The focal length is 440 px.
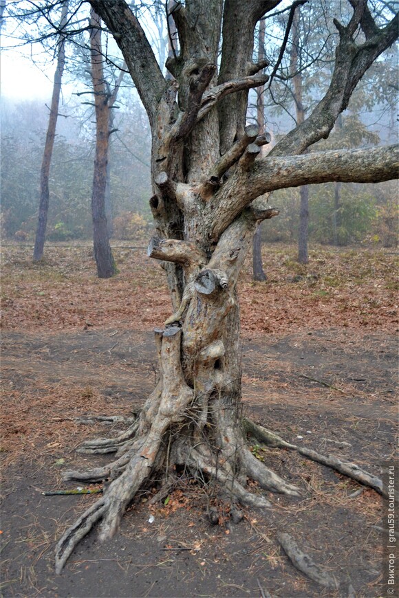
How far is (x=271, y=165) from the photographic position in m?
3.60

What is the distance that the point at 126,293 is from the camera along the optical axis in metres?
14.0

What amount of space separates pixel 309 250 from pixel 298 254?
1.54 m

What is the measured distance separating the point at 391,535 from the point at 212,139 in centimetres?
367

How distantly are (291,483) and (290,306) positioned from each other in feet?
26.3

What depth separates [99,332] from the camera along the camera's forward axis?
32.7ft

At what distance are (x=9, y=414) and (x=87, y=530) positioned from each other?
2640 mm

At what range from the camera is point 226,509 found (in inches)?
138

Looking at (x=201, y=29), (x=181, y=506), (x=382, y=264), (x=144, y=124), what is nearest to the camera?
(x=181, y=506)

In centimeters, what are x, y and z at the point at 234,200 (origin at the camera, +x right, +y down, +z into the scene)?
(30, -85, 382)

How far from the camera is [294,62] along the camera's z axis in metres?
14.9

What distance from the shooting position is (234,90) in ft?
13.9

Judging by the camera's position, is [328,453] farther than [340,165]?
Yes

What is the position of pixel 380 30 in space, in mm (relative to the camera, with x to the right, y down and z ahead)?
(1907, -2837, 4691)

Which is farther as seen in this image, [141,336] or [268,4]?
[141,336]

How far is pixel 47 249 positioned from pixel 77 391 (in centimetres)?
1725

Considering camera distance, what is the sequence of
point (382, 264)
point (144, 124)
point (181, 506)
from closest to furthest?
point (181, 506) → point (382, 264) → point (144, 124)

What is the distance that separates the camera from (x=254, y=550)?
312 centimetres

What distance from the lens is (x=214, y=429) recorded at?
395 centimetres

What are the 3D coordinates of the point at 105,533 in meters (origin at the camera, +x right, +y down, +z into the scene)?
(-0.70, 1.74, 3.31)

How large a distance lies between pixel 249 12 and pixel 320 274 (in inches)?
440

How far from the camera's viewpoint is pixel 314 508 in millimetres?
3572

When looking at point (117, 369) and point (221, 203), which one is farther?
point (117, 369)
